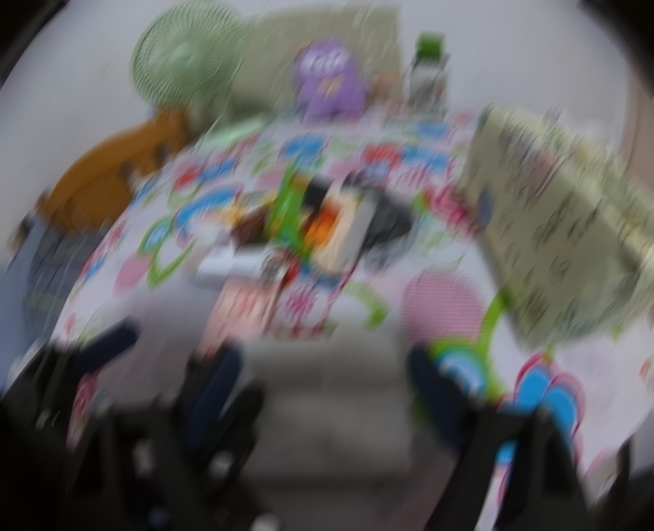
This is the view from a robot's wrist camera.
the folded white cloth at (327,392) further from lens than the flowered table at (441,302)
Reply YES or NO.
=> NO.
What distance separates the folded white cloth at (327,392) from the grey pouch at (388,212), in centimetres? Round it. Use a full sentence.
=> The distance from the folded white cloth at (327,392) to the grey pouch at (388,212) is 12 cm.
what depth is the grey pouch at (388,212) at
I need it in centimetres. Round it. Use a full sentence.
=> The z-distance from the camera to the grey pouch at (388,212) is 16 cm.
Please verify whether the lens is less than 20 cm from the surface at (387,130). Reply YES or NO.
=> NO.
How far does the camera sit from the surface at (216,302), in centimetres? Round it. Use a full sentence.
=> Along the camera's viewing axis, the surface at (216,302) is 16 cm out.
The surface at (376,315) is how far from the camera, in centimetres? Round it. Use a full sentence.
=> From the lens, the surface at (376,315) is about 15 cm away.
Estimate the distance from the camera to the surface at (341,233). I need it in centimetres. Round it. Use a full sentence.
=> The range from the camera to the surface at (341,233) is 14 cm.
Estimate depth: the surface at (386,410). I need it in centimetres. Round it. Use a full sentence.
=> The camera sees the surface at (386,410) at a depth of 10 cm.
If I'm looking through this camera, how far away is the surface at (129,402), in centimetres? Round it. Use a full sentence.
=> The range from the camera to the surface at (129,402) is 12 cm.
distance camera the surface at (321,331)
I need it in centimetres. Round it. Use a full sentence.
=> The distance from the camera to the surface at (321,331) comes out to 15 cm.
